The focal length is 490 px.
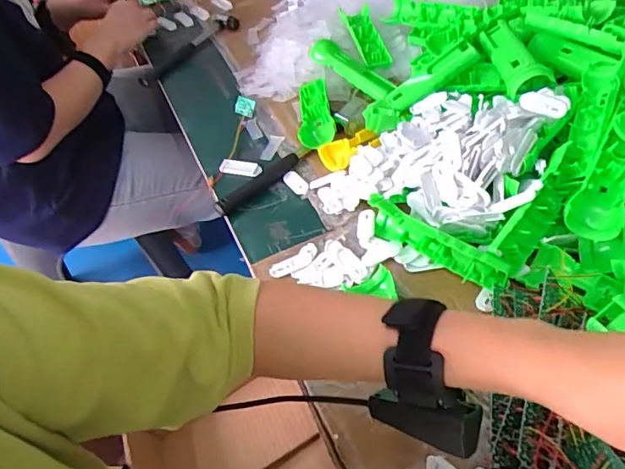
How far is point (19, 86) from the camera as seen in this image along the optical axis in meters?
0.76

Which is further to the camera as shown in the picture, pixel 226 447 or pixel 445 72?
pixel 445 72

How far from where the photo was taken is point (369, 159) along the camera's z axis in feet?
2.04

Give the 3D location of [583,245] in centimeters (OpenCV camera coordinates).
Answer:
(27.9, 1.2, 50.1)

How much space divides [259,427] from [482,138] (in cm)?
39.9

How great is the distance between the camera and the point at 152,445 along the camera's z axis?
57.7cm

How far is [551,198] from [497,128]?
0.09 m

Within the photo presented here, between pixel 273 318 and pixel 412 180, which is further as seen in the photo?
pixel 412 180

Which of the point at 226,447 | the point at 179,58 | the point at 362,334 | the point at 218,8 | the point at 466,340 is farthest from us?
the point at 218,8

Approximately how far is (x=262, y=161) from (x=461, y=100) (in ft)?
0.92

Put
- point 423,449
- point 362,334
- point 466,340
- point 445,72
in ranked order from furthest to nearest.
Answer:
1. point 445,72
2. point 423,449
3. point 362,334
4. point 466,340

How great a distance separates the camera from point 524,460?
13.85 inches

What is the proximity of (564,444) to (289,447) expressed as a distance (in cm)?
26.9

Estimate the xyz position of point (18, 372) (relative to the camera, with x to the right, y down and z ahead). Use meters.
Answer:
(-0.141, 0.066, 0.235)

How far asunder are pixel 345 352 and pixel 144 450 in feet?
1.22

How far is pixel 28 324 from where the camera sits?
9.75 inches

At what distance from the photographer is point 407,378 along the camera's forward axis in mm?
288

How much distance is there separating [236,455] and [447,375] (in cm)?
33.1

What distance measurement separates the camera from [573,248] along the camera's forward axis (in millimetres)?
508

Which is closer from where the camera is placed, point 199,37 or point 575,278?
point 575,278

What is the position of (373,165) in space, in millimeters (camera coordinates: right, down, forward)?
(75, -85, 605)

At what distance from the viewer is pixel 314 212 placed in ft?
2.07

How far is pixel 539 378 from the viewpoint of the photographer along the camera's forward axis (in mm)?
251
